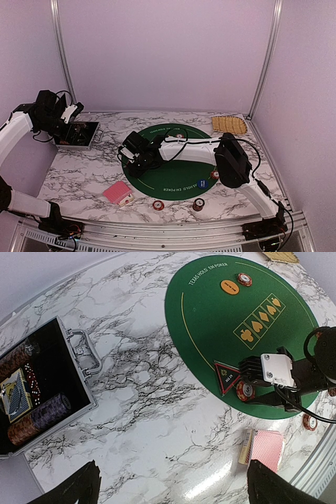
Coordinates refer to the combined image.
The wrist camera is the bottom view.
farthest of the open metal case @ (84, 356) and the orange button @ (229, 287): the orange button
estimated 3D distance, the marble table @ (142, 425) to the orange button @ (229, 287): 381 millimetres
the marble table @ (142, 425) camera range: 291 millimetres
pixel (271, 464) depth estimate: 259 millimetres
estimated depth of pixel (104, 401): 294 millimetres
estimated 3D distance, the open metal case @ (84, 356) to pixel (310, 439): 531 millimetres
